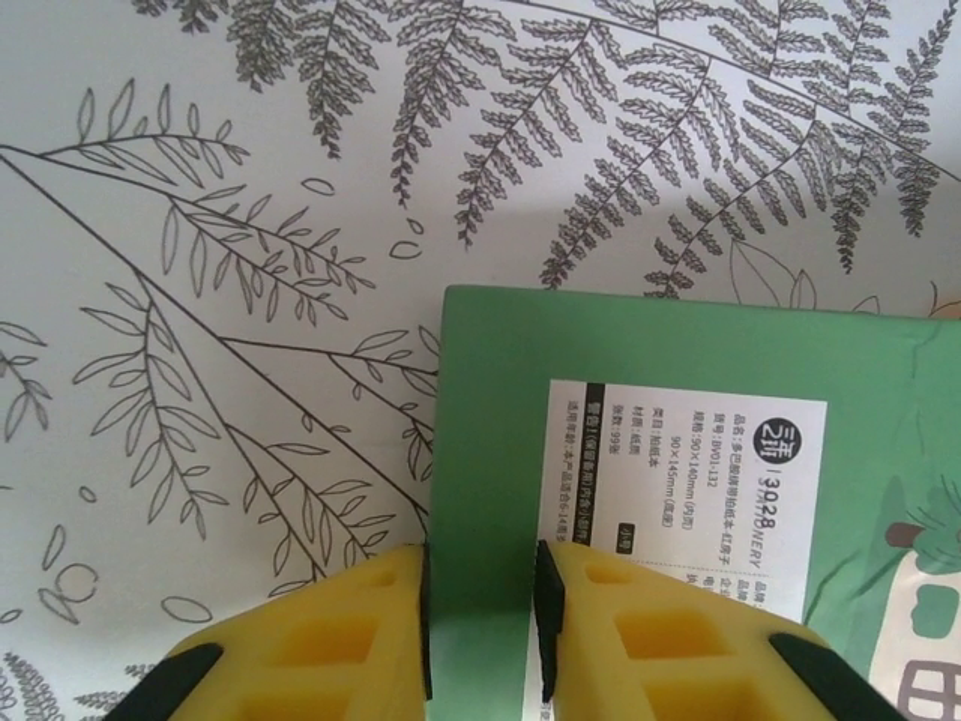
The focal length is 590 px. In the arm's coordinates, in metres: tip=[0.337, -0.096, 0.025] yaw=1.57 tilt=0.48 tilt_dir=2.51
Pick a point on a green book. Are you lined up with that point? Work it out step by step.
Green book: pixel (762, 454)
Where the gripper would land: (489, 565)
Error right in the picture ≈ 0.046 m
Error up in the picture ≈ 0.017 m
Picture right, in the arm's axes = (cos(yaw), sin(yaw)) = (cos(1.57), sin(1.57)) = (0.001, 1.000)
Picture up, in the arm's axes = (-sin(yaw), cos(yaw)) = (-1.000, 0.001)
Move = error right × picture right + error up × picture up = 0.046 × (0.001, 1.000) + 0.017 × (-1.000, 0.001) = (-0.017, 0.046) m
Target = tip + move = (0.337, -0.096) + (-0.017, 0.046) = (0.320, -0.050) m
Length of the move = √((-0.017)² + 0.046²) = 0.049 m
Lined up (within 0.02 m)? 0.049 ≥ 0.02, so no
